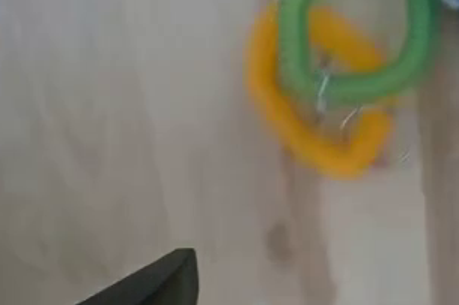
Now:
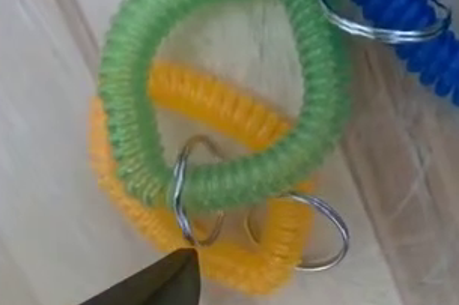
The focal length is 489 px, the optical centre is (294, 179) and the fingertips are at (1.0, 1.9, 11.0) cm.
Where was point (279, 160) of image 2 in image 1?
[384, 78]
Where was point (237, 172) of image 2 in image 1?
[357, 82]
